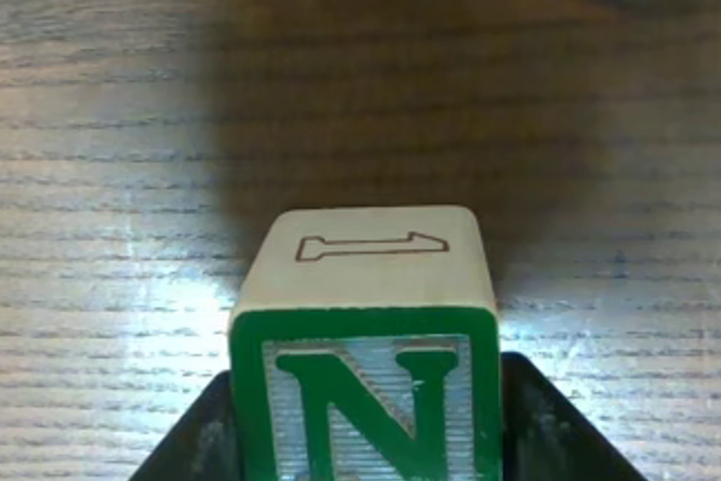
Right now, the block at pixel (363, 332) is 2.2 cm from the gripper tips.
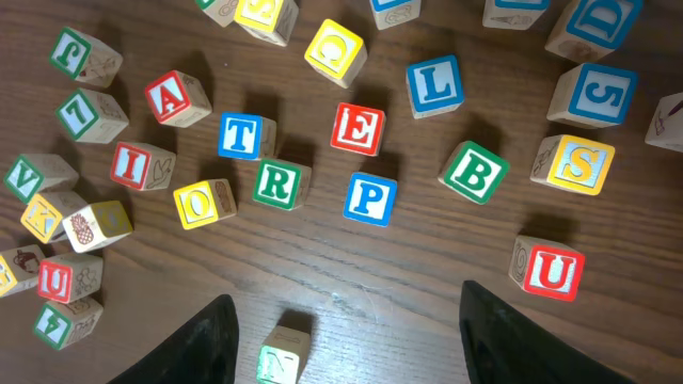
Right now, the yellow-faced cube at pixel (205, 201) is 17.9 cm from the gripper tips.
